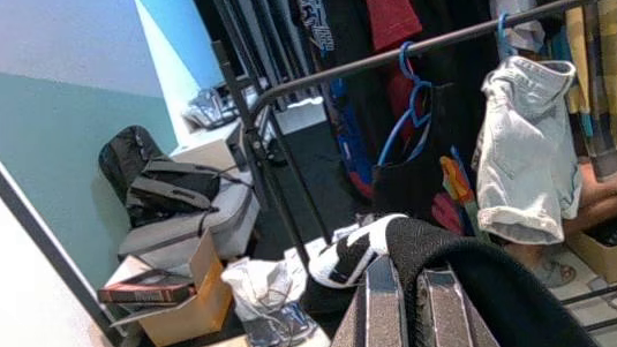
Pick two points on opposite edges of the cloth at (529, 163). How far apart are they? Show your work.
True size ≈ 29.5 cm
Opposite edges: (529, 60), (529, 243)
Size in the image = 243 - 60 = 183 px
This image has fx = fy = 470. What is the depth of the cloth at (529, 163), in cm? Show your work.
Distance from the camera = focal length × true size / size in the image = 470 × 29.5 / 183 = 75.8 cm
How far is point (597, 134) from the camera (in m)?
0.911
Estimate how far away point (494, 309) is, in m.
0.102
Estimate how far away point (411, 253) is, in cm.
9.7
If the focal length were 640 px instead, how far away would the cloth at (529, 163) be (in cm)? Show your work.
Distance from the camera = focal length × true size / size in the image = 640 × 29.5 / 183 = 103.2 cm
